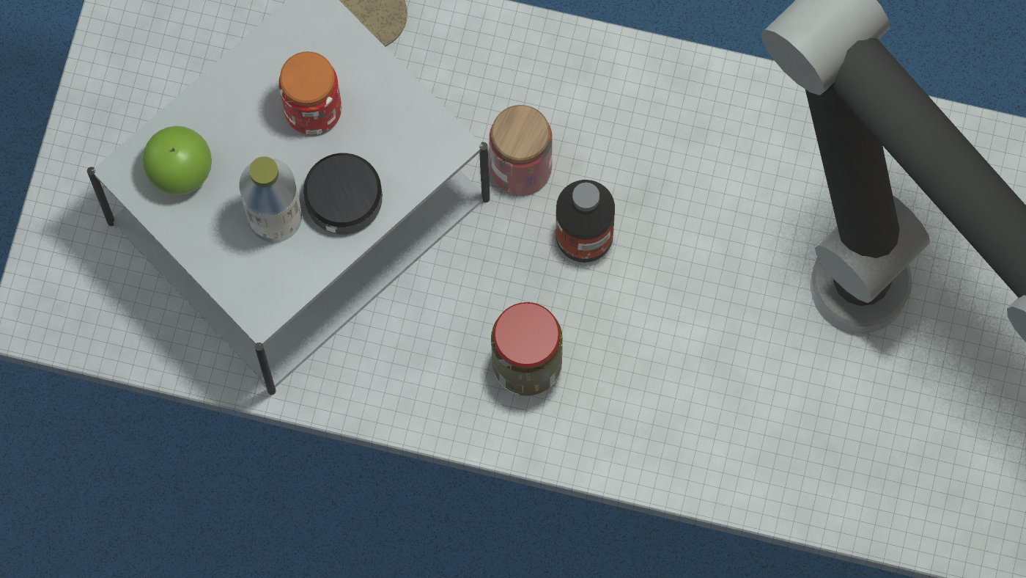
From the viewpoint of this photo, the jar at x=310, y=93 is 378 cm away.
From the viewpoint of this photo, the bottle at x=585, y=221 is 392 cm away.
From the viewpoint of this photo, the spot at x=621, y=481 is 396 cm away.
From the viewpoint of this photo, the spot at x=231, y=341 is 400 cm away.
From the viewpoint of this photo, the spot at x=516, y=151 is 394 cm away.
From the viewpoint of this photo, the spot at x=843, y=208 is 374 cm away.
